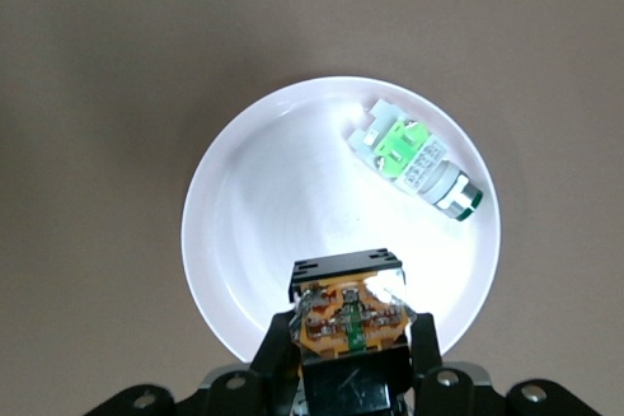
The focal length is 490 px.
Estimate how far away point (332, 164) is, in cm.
29.8
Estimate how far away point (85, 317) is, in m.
0.285
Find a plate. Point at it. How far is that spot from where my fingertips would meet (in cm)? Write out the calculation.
Where the fingertips would meet: pixel (353, 339), depth ≈ 16.4 cm
Plate: pixel (282, 192), depth ≈ 29.4 cm
Forward = object depth - fingertip depth = 29.4 - 16.4 = 13.0 cm
Right of the fingertips ≈ -5.1 cm
Down from the fingertips ≈ -4.0 cm
Distance = sqrt(forward^2 + right^2 + down^2) = sqrt(13.0^2 + (-5.1)^2 + (-4.0)^2) = 14.5 cm
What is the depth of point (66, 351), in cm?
28.4
